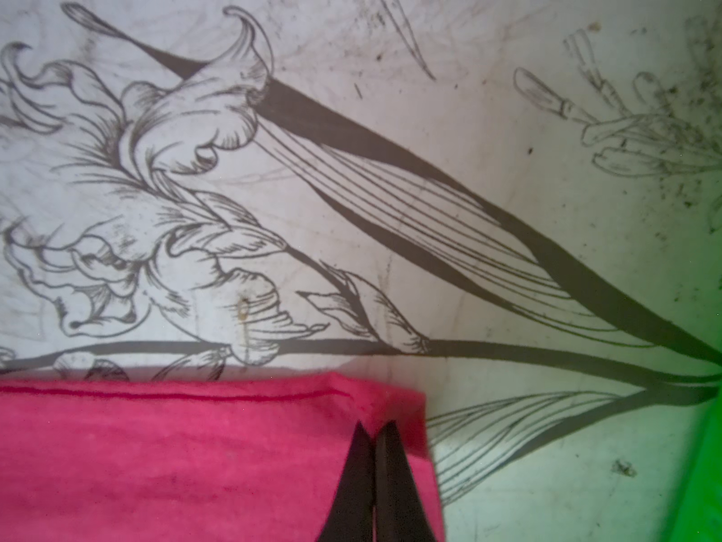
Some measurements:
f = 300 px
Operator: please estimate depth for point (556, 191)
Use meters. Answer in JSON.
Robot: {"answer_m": 0.086}
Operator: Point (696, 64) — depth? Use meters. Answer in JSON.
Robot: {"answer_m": 0.079}
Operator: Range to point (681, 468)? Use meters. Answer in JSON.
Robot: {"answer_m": 0.096}
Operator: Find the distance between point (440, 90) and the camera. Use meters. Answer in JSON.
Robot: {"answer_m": 0.083}
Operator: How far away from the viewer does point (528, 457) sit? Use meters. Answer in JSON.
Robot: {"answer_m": 0.098}
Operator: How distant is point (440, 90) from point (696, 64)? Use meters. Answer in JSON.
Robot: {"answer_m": 0.073}
